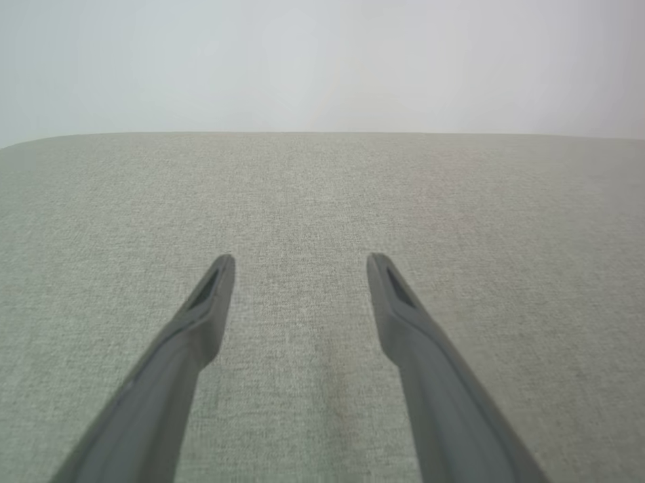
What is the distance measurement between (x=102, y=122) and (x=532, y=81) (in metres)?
0.741

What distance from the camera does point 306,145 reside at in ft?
1.153

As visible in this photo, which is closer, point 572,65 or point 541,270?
point 541,270

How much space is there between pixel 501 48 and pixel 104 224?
63.7 cm

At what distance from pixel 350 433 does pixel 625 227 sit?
0.897 ft

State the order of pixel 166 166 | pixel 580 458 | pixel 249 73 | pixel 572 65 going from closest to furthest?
pixel 580 458 → pixel 166 166 → pixel 249 73 → pixel 572 65

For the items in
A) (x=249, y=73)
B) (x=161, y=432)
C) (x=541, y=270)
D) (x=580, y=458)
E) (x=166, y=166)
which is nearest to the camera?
(x=161, y=432)

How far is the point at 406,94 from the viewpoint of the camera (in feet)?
1.893

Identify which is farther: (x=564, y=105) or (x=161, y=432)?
(x=564, y=105)

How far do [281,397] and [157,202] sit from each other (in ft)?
0.585

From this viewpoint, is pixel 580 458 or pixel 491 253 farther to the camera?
pixel 491 253

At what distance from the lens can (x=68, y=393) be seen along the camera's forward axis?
0.436ft

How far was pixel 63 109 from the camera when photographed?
0.499 m

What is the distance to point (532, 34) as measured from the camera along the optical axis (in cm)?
54.9

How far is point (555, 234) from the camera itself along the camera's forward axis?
0.806 feet

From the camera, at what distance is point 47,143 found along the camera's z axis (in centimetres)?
36.1

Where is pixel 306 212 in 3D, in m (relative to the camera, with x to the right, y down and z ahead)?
(-0.011, -0.021, 0.242)

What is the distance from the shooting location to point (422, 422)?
66 millimetres

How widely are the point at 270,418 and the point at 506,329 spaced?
13.2cm

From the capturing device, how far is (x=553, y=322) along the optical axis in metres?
0.185

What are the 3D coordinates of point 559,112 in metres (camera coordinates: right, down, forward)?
(0.440, -0.240, 0.631)

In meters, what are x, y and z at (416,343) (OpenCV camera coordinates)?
(0.021, 0.023, 0.074)

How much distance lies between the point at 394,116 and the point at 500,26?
0.676 feet
